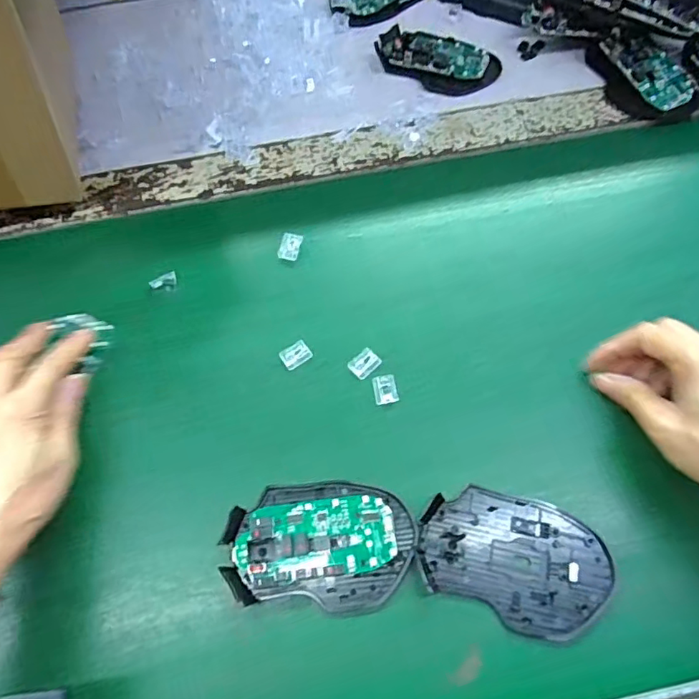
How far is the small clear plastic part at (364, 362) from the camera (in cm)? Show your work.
Endpoints: (352, 374), (376, 354)
Real span ≈ 2.2 cm
Span in the image = sqrt((376 - 352)^2 + (374 - 354)^2) = 31 px
Focal length ≈ 530 px
Depth = focal length * real span / span in the image = 530 * 2.2 / 31 = 37.6 cm
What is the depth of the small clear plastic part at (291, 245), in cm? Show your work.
Endpoints: (294, 233), (286, 261)
Real span ≈ 2.3 cm
Span in the image = sqrt((294 - 286)^2 + (261 - 233)^2) = 29 px
Depth = focal length * real span / span in the image = 530 * 2.3 / 29 = 42.0 cm
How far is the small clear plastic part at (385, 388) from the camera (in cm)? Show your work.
Endpoints: (382, 375), (388, 405)
Real span ≈ 2.1 cm
Span in the image = sqrt((388 - 382)^2 + (405 - 375)^2) = 31 px
Depth = focal length * real span / span in the image = 530 * 2.1 / 31 = 35.9 cm
